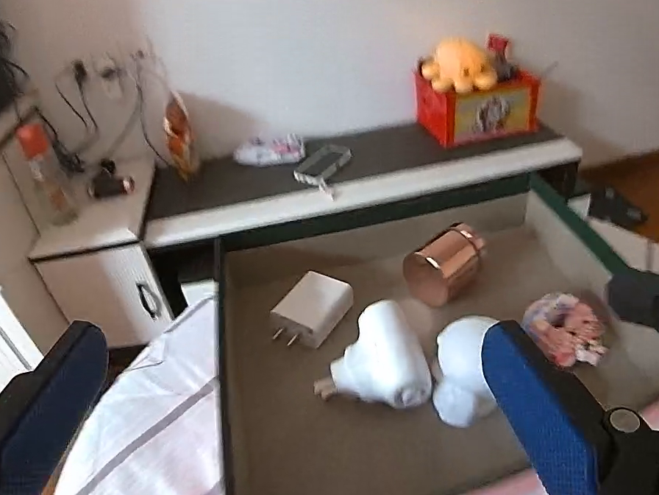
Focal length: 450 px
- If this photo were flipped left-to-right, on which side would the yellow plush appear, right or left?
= left
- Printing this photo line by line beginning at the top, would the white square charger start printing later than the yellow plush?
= yes
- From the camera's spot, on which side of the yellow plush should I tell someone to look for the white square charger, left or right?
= left
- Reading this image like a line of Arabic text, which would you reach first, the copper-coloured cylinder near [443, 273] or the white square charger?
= the copper-coloured cylinder
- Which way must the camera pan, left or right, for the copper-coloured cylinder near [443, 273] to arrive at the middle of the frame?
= right
